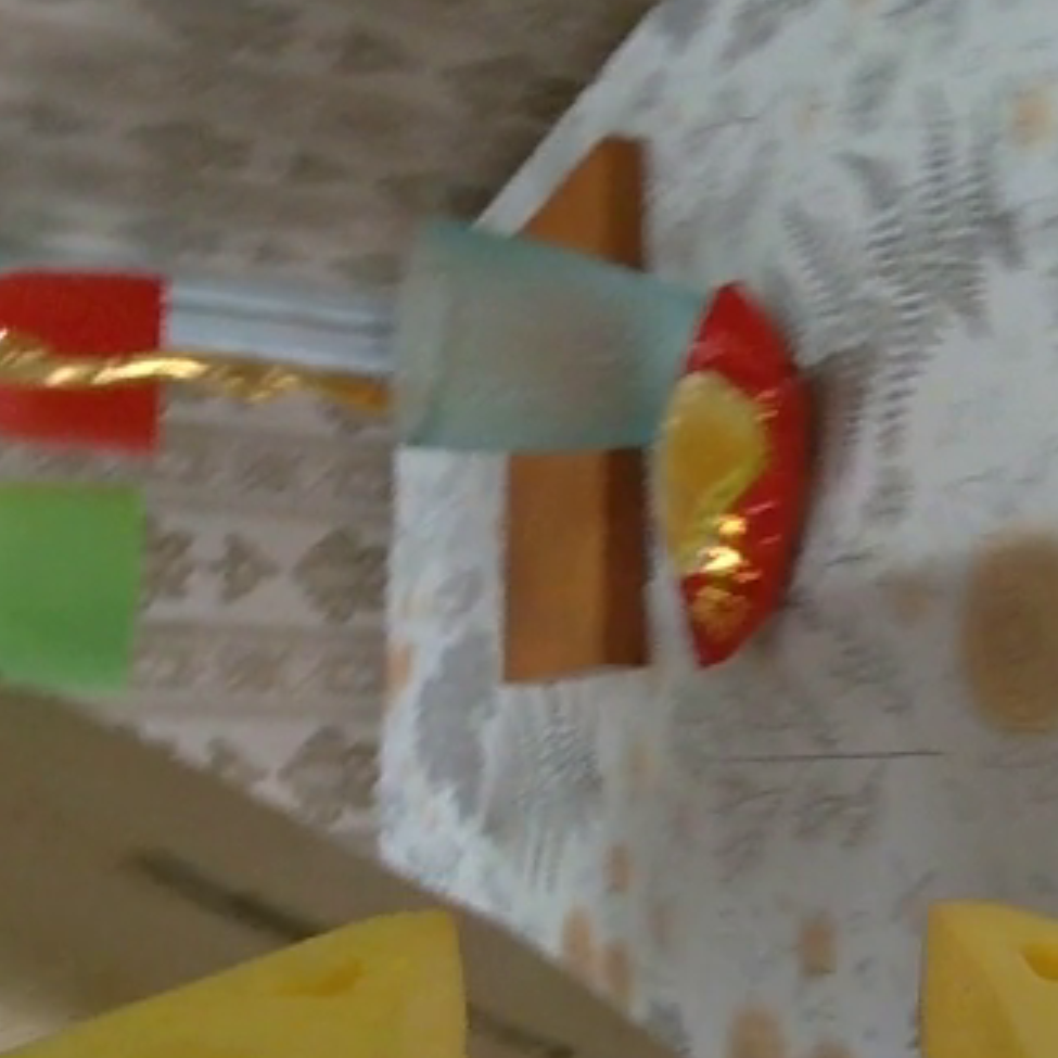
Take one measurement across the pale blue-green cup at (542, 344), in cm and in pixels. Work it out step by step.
Physical size ≈ 6.7 cm
Endpoints: (520, 451), (562, 250)
Size in the image = √((562 − 520)² + (451 − 250)²) = 205 px
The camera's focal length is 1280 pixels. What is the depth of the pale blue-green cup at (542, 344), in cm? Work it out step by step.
Distance = focal length × physical size ÷ size in the image = 1280 × 6.7 ÷ 205 = 41.8 cm
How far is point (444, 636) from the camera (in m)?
0.72
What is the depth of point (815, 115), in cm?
39.3
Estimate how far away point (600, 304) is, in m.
0.42
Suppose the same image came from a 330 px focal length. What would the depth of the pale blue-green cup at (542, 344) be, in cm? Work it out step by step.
Distance = focal length × physical size ÷ size in the image = 330 × 6.7 ÷ 205 = 10.8 cm
